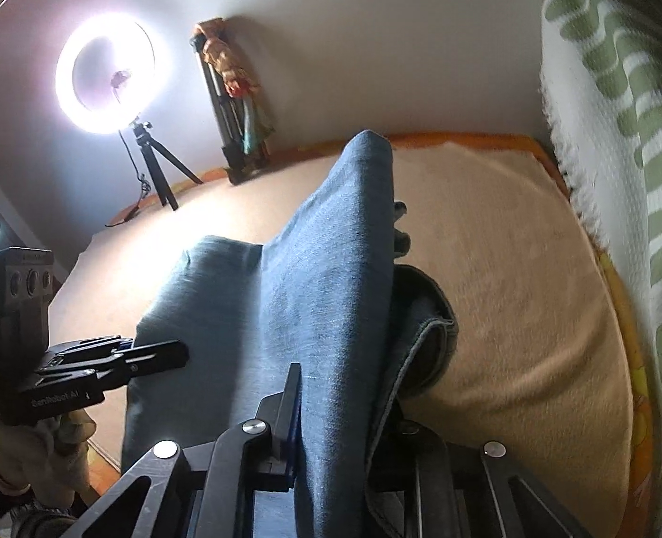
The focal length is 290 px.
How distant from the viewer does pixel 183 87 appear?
468 mm

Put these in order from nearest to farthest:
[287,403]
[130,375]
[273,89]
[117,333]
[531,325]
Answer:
[287,403] < [130,375] < [531,325] < [117,333] < [273,89]

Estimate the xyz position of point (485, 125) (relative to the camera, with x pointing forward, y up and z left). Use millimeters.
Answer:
(422, 259, -270)

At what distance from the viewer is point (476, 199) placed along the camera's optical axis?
0.312 meters

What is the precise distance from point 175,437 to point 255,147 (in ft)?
1.530

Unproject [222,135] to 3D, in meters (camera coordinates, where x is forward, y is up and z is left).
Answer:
(0.460, 0.239, 0.189)

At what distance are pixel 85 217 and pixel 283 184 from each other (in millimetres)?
1023

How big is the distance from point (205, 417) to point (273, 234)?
0.250 meters

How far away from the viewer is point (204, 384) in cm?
16.6

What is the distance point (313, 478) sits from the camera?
2.56 inches

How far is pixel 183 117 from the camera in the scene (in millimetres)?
527

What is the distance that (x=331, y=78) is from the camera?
0.434 metres

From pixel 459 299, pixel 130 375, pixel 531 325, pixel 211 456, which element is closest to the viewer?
pixel 211 456

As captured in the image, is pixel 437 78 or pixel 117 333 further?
pixel 437 78

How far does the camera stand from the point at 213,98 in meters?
0.419

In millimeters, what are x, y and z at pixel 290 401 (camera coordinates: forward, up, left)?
(90, -43, 13)

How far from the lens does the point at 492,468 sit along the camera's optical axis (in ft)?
0.180

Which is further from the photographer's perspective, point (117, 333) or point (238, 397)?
point (117, 333)

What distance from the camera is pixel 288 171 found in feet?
1.585

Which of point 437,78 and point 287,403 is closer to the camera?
point 287,403

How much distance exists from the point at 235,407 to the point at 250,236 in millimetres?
261

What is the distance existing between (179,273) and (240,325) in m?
0.069

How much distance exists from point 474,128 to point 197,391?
544 mm
